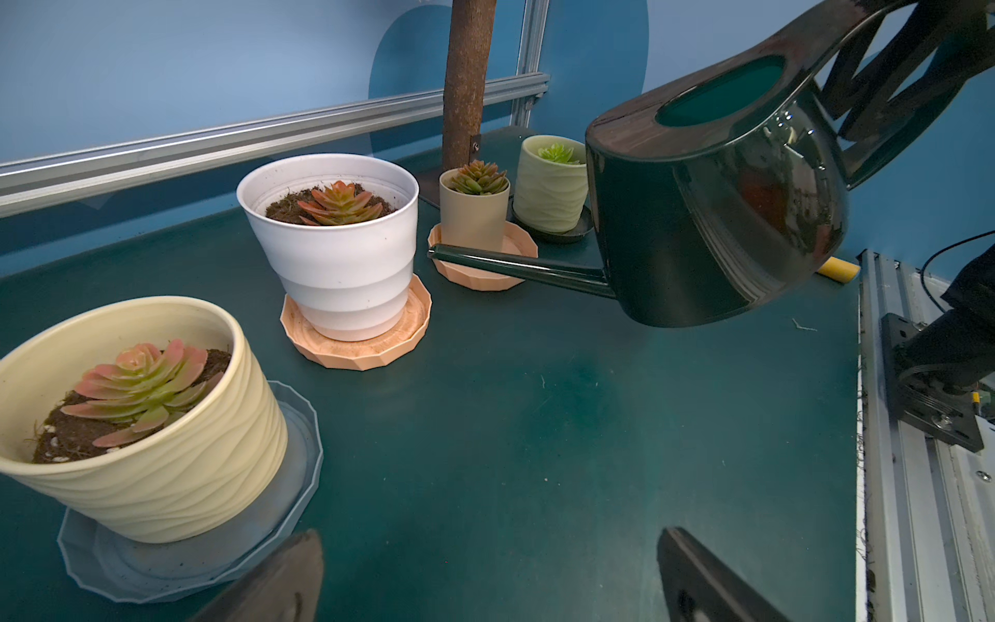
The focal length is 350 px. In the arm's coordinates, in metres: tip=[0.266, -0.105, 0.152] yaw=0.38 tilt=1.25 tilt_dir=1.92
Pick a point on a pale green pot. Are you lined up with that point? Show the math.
Pale green pot: at (549, 189)
Spot straight below the gripper: (465, 617)
Gap right in the image ≈ 0.084 m
Gap up in the image ≈ 0.411 m
Image right, in the arm's axes = (cos(yaw), sin(yaw)) = (cos(0.38), sin(0.38)) = (0.929, 0.371)
Image up, in the arm's axes = (-sin(yaw), cos(yaw)) = (-0.371, 0.929)
Move = gap right × image right + gap up × image up = 0.084 × (0.929, 0.371) + 0.411 × (-0.371, 0.929) = (-0.074, 0.413) m
New position = tip + move = (0.266, -0.105) + (-0.074, 0.413) = (0.192, 0.308) m
Distance to move = √((-0.074)² + 0.413²) = 0.420 m
Lined up (within 0.02 m)? 0.420 ≥ 0.02, so no
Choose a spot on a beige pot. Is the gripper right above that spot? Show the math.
Beige pot: at (473, 220)
Spot straight below the gripper: (465, 617)
Gap right in the image ≈ -0.011 m (measured parallel to the ground, though from here the point appears right of the landing spot)
Gap up in the image ≈ 0.326 m
Image right, in the arm's axes = (cos(yaw), sin(yaw)) = (cos(0.38), sin(0.38)) = (0.929, 0.371)
Image up, in the arm's axes = (-sin(yaw), cos(yaw)) = (-0.371, 0.929)
Move = gap right × image right + gap up × image up = -0.011 × (0.929, 0.371) + 0.326 × (-0.371, 0.929) = (-0.131, 0.299) m
New position = tip + move = (0.266, -0.105) + (-0.131, 0.299) = (0.135, 0.194) m
Distance to move = √((-0.131)² + 0.299²) = 0.326 m
Lined up (within 0.02 m)? 0.326 ≥ 0.02, so no
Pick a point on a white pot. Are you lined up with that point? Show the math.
White pot: at (333, 252)
Spot straight below the gripper: (465, 617)
Gap right in the image ≈ -0.106 m
Gap up in the image ≈ 0.174 m
Image right, in the arm's axes = (cos(yaw), sin(yaw)) = (cos(0.38), sin(0.38)) = (0.929, 0.371)
Image up, in the arm's axes = (-sin(yaw), cos(yaw)) = (-0.371, 0.929)
Move = gap right × image right + gap up × image up = -0.106 × (0.929, 0.371) + 0.174 × (-0.371, 0.929) = (-0.163, 0.122) m
New position = tip + move = (0.266, -0.105) + (-0.163, 0.122) = (0.103, 0.017) m
Distance to move = √((-0.163)² + 0.122²) = 0.204 m
Lined up (within 0.02 m)? 0.204 ≥ 0.02, so no
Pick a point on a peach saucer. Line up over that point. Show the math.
Peach saucer: at (355, 345)
Spot straight below the gripper: (465, 617)
Gap right in the image ≈ -0.108 m
Gap up in the image ≈ 0.179 m
Image right, in the arm's axes = (cos(yaw), sin(yaw)) = (cos(0.38), sin(0.38)) = (0.929, 0.371)
Image up, in the arm's axes = (-sin(yaw), cos(yaw)) = (-0.371, 0.929)
Move = gap right × image right + gap up × image up = -0.108 × (0.929, 0.371) + 0.179 × (-0.371, 0.929) = (-0.167, 0.126) m
New position = tip + move = (0.266, -0.105) + (-0.167, 0.126) = (0.099, 0.021) m
Distance to move = √((-0.167)² + 0.126²) = 0.209 m
Lined up before moving (within 0.02 m)? 0.209 ≥ 0.02, so no
